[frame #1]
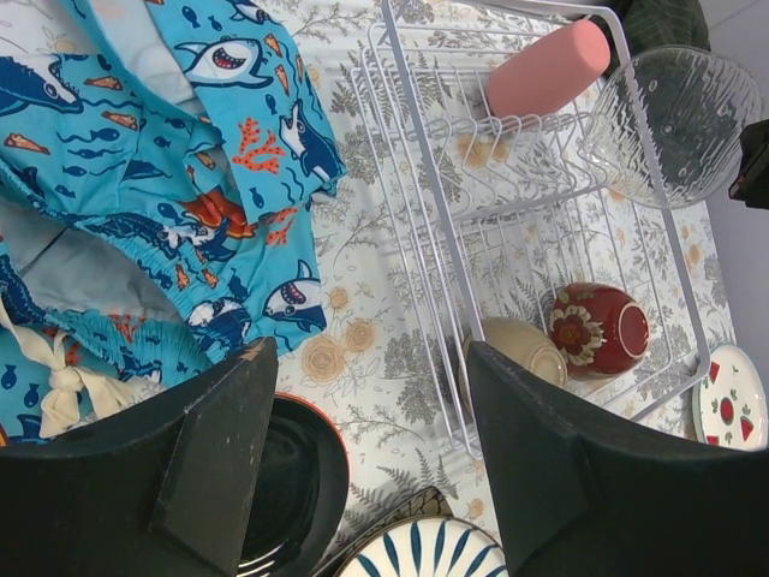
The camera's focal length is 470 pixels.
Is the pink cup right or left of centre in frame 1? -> Right
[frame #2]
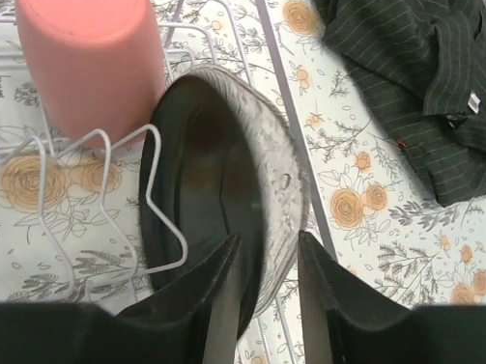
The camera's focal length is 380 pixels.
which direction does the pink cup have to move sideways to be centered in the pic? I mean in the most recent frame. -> Right
